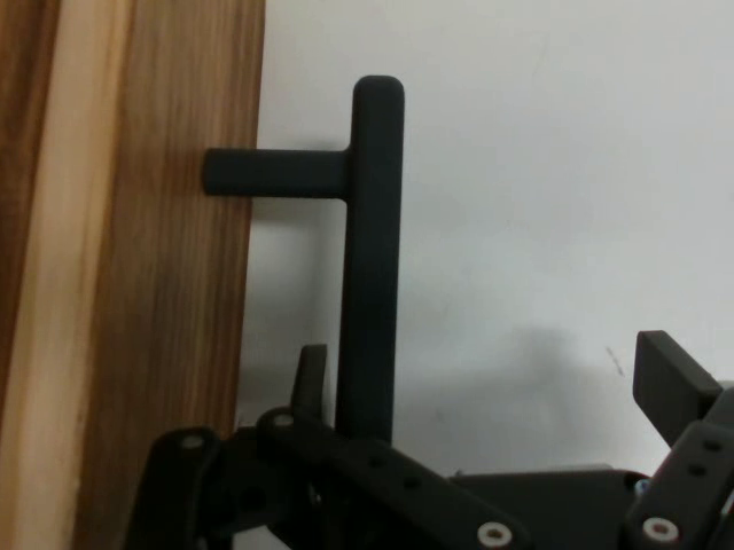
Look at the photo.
Kindly provide the distance between the surface at (674, 205) and the drawer handle at (376, 253). (Unit: m) Round it.
0.12m
Could you estimate how far the surface at (674, 205) is from the camera in m? Round it.
0.23m
Q: distance between the surface at (358, 155) and the surface at (293, 158) in m? Round it.
0.02m
What's the camera's distance to the drawer handle at (376, 253) in m? Round it.
0.17m
Check which of the surface at (293, 158) and the surface at (471, 440) is farther from the camera.
The surface at (471, 440)
does the surface at (54, 303) sit closer to the lens than the surface at (600, 272) does
Answer yes or no.
Yes
